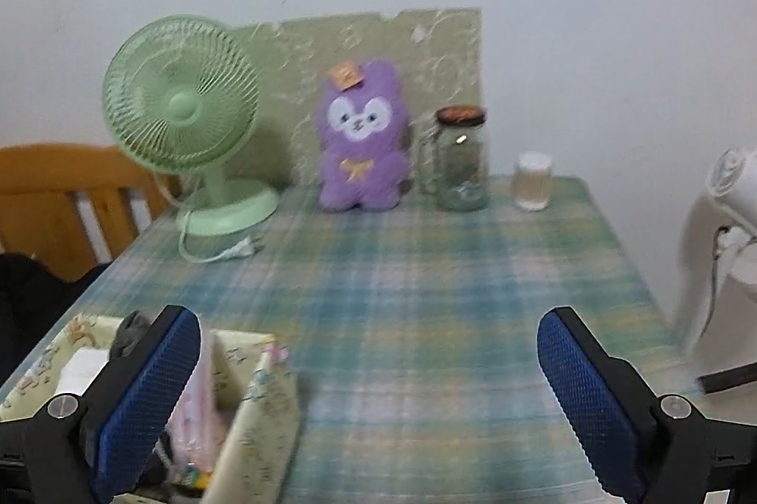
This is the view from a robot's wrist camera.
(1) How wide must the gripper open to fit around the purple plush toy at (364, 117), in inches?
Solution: 4.9in
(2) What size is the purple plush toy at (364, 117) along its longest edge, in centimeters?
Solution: 22.1cm
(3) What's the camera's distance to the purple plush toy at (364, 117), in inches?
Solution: 25.7in
